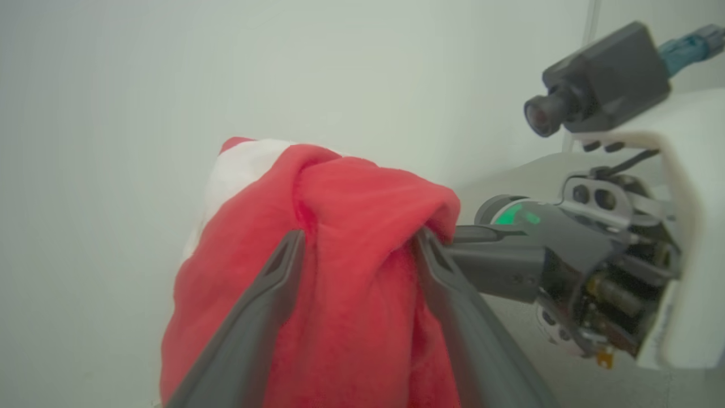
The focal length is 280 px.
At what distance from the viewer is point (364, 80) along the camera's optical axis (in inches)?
25.68

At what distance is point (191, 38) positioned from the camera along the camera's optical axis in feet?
1.400

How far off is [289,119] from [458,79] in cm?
46.3

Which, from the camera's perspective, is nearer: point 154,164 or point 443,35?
point 154,164

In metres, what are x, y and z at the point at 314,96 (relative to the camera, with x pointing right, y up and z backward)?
(-0.106, 0.254, -0.589)

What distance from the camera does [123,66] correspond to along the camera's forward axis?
1.264 ft

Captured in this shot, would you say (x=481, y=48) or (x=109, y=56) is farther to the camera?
(x=481, y=48)

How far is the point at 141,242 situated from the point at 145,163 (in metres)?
0.138

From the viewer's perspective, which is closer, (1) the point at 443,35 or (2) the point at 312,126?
(2) the point at 312,126

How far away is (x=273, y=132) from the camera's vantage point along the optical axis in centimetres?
55.7

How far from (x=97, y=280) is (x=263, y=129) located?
389mm

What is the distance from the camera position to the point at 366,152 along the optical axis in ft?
2.348

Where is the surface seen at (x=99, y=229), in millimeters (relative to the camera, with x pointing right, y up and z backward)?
(-424, -23, -424)

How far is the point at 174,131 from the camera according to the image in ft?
1.483

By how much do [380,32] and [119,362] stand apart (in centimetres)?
88.0

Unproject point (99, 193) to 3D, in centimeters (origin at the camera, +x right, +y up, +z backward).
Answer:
(-41.2, 3.3, -41.1)

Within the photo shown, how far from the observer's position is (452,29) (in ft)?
2.459

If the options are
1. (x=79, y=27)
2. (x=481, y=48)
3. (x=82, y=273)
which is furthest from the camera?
(x=481, y=48)

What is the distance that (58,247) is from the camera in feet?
1.299

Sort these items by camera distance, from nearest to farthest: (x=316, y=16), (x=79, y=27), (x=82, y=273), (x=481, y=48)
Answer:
(x=79, y=27), (x=82, y=273), (x=316, y=16), (x=481, y=48)

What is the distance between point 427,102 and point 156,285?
711 millimetres

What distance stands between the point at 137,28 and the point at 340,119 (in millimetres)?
386

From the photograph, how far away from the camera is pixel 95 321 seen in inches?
17.87
